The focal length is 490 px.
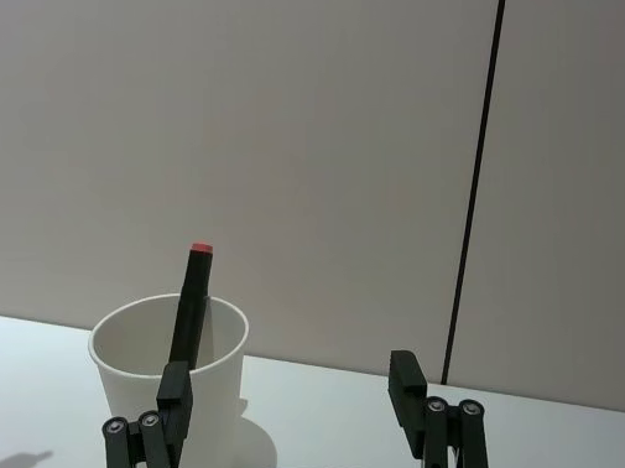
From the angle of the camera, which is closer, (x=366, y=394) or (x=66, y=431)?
(x=66, y=431)

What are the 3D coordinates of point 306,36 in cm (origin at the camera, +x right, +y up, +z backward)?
(-0.4, 13.9, -34.0)

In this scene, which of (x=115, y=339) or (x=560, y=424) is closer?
(x=115, y=339)

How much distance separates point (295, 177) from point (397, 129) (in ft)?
0.28

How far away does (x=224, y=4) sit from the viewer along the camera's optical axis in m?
0.34

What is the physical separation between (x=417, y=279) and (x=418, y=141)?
4.46 inches

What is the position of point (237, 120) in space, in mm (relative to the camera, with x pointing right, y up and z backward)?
(-59, 88, -374)

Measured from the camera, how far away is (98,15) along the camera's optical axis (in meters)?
0.36

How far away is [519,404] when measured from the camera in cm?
40.9

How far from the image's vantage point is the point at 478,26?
320mm

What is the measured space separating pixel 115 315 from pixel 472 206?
0.26 meters

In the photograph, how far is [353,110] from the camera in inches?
14.02

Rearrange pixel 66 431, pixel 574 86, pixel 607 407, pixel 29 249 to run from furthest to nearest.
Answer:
pixel 29 249
pixel 607 407
pixel 66 431
pixel 574 86

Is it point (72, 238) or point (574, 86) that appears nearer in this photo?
point (574, 86)

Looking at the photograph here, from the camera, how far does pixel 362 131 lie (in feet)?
1.19

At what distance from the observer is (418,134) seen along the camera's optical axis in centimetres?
35.5

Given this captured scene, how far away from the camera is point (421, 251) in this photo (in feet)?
1.29

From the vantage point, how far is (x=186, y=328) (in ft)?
0.97

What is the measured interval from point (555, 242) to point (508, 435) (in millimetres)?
152

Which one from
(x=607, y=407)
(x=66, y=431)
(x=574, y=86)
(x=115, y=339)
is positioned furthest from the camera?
(x=607, y=407)

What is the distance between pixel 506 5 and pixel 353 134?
12.7 cm

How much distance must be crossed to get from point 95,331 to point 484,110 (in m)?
0.29

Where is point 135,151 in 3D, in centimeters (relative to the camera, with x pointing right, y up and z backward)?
(-14.9, 6.9, -39.9)
